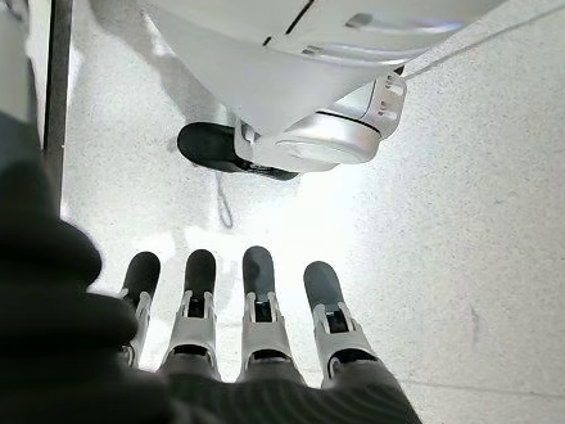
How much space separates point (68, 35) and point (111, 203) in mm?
261

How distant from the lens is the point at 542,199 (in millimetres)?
589

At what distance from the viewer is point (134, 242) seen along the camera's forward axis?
1.793 feet

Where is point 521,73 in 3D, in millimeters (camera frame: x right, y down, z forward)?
(321, -189, 587)

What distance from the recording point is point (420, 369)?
58.6 centimetres

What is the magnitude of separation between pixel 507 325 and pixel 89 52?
0.719m

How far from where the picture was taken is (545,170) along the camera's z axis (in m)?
0.589

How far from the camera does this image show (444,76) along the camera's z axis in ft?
1.898

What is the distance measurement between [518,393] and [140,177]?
62.1 cm

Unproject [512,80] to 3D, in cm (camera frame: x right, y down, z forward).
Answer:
(30.9, -18.0, 58.6)

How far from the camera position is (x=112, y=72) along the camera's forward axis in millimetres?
535

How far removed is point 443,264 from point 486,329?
0.354ft

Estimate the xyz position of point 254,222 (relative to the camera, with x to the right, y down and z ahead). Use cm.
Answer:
(-4.2, 1.7, 56.5)

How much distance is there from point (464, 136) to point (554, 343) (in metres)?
0.311

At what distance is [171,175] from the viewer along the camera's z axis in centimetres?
55.4

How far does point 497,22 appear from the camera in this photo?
0.590 m

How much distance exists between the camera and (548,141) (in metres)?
0.589

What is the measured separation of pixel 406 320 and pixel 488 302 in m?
0.112
